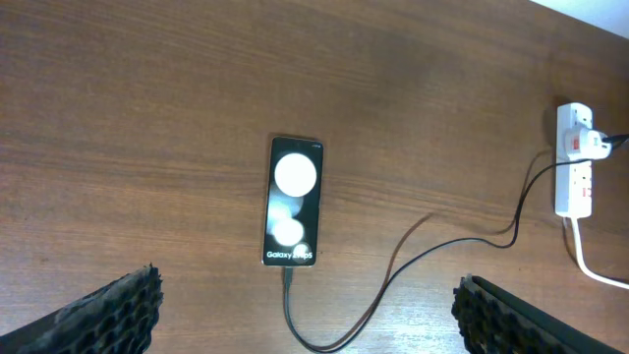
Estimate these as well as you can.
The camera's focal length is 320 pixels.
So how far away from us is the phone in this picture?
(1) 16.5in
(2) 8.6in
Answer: (1)
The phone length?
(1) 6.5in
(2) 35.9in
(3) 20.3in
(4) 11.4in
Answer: (1)
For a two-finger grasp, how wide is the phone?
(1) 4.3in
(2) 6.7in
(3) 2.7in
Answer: (3)
